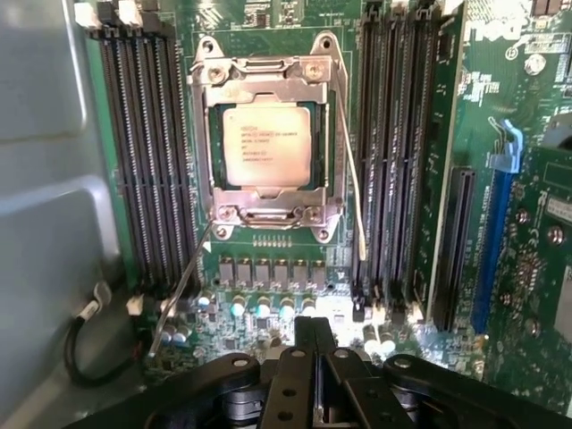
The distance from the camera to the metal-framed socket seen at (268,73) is 16.5 centimetres.
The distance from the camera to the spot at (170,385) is 8.8 centimetres.
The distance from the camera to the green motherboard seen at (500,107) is 16.5 centimetres.
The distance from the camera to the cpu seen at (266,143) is 17.3 centimetres.
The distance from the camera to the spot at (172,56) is 17.0 centimetres.
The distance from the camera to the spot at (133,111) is 18.0 centimetres.
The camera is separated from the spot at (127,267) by 21.3 centimetres.
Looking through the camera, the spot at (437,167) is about 15.3 centimetres away.
